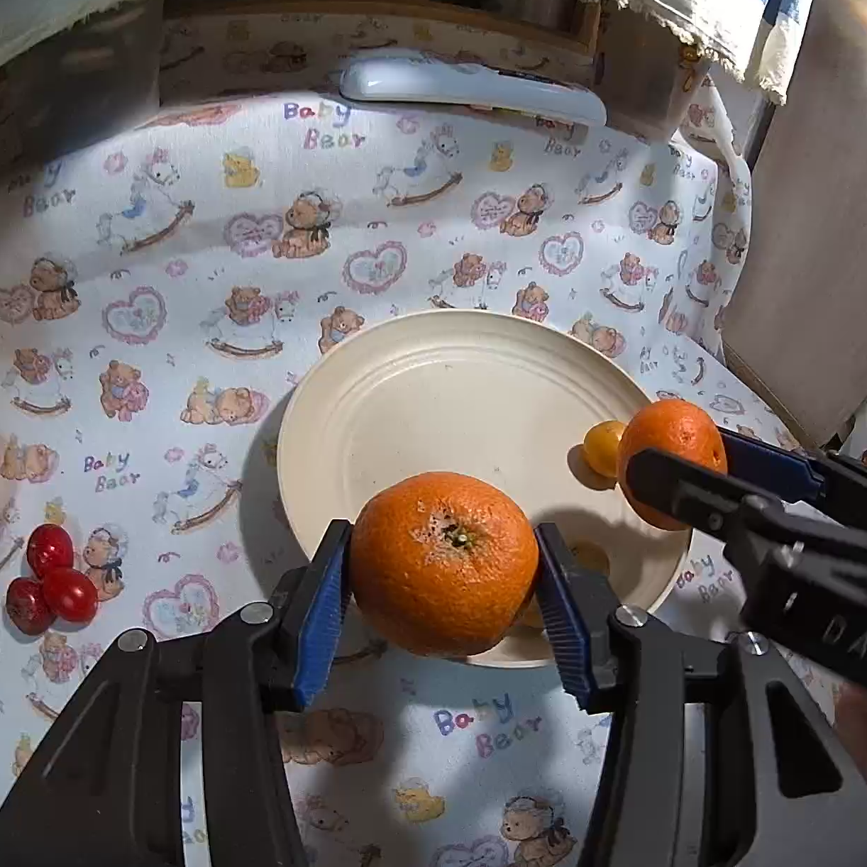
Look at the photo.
How far are the bear-print cloth @ (155, 471) and the cream plate @ (494, 397) from each other (millimeters)? Reply in plain English.
Best guess: 183 mm.
depth of the cream plate
(in millimeters) Reply in plain English.
237 mm or so.
Now determine: the orange @ (443, 551) or the bear-print cloth, which is farther from the camera? Reply in plain English.
The bear-print cloth is deeper.
30 mm of clearance, enough for the orange @ (443, 551)? Reply YES or NO.
NO
